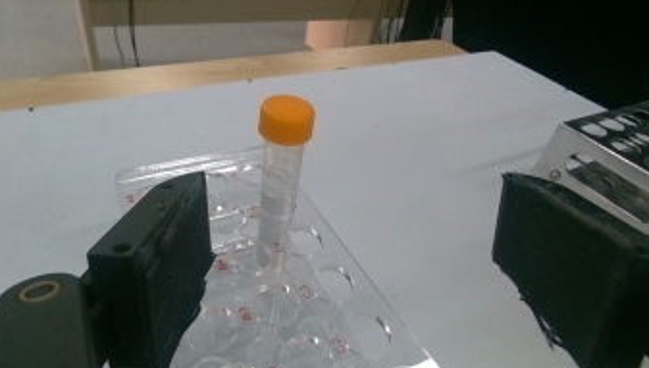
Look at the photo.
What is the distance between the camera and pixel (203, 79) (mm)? Approx. 469 mm.
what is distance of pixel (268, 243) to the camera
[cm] Approx. 17.4 cm.
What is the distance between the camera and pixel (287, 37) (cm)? Approx. 244.4 cm.
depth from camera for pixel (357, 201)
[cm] Approx. 31.5 cm.
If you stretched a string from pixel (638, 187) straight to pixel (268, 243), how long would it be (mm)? Approx. 244 mm.
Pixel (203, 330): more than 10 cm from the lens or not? Yes.
